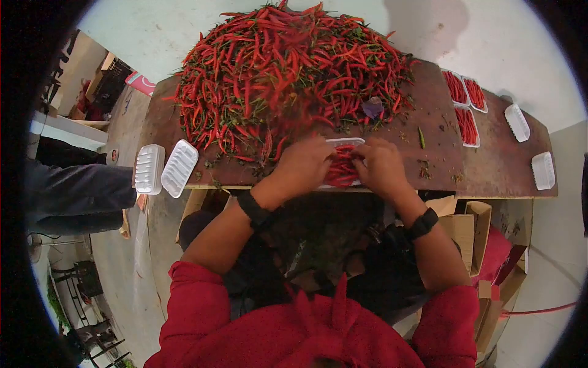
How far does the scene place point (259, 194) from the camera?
0.907ft

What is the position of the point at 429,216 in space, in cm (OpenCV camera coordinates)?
(18.5, 3.5, 25.2)

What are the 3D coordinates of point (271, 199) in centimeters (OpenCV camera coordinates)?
(-5.8, 0.7, 27.4)

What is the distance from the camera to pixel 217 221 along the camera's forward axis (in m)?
0.259

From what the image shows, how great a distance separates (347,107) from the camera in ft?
1.220

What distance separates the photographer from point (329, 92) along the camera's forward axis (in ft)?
1.175

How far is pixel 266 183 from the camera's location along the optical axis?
283 mm

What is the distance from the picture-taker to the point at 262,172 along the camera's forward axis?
1.255 ft

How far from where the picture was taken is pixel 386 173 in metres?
0.289

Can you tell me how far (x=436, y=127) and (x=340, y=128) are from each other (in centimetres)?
25.1

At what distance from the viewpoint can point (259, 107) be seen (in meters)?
0.340

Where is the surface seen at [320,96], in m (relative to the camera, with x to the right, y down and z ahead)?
(0.020, -0.208, 0.361)

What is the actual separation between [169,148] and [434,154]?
691 millimetres

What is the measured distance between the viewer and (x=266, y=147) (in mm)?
371
